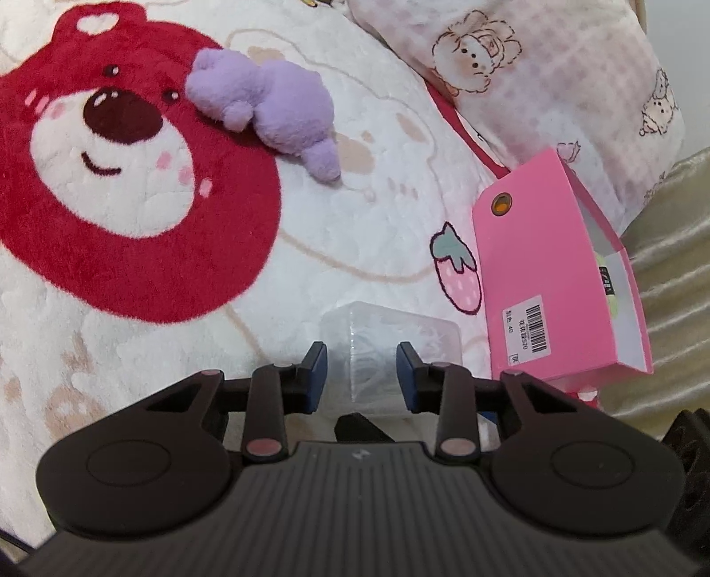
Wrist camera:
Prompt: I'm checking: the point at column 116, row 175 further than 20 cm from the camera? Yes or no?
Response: No.

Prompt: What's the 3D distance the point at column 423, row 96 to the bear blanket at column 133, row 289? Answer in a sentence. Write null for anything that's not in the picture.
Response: A string stretched from the point at column 423, row 96 to the bear blanket at column 133, row 289 would measure 36 cm.

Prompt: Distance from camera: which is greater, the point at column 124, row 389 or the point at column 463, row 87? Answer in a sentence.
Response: For the point at column 124, row 389 versus the point at column 463, row 87, the deeper object is the point at column 463, row 87.

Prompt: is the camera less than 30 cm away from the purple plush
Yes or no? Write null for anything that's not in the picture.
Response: Yes.

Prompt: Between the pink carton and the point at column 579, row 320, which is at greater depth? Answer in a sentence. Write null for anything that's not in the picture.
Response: For the pink carton versus the point at column 579, row 320, the deeper object is the pink carton.

